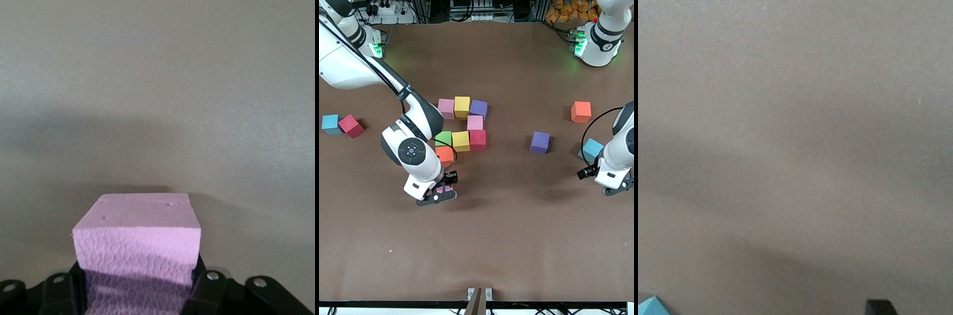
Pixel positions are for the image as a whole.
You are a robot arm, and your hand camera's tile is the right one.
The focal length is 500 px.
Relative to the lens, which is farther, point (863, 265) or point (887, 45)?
point (863, 265)

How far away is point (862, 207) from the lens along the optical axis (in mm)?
245

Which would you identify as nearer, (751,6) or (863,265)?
(751,6)

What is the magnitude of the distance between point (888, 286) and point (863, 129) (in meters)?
0.080

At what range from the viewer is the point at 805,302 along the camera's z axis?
0.258 meters

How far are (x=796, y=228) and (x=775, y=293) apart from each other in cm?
3.7

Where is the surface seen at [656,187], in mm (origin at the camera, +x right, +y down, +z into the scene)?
(-70, 15, 245)

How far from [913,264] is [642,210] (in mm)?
138

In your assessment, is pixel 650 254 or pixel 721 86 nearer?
pixel 721 86

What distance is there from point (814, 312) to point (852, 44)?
13.6 centimetres

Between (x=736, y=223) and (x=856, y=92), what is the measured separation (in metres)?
0.087

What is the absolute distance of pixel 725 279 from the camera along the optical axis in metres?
0.256

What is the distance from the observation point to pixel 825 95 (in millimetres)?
232

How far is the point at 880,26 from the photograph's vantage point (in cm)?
22.5

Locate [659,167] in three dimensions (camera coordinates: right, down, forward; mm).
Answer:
(-68, 5, 242)

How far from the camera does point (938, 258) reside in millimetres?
251

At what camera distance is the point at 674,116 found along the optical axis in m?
0.236

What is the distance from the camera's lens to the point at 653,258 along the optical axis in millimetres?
254

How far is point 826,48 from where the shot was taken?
227 millimetres

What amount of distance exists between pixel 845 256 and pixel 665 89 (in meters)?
0.121

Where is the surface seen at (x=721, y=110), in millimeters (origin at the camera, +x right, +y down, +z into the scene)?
(-35, -22, 235)
